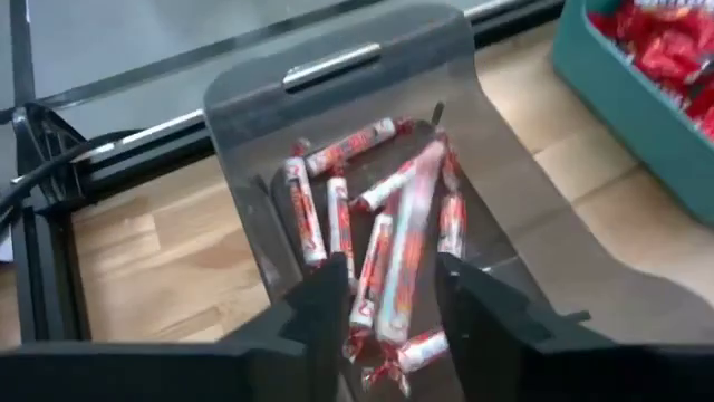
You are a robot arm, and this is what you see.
**What translation vector, in cm, points from the camera to the candy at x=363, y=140? Axes: x right, y down, z forward.**
(0.2, -4.1, 23.2)

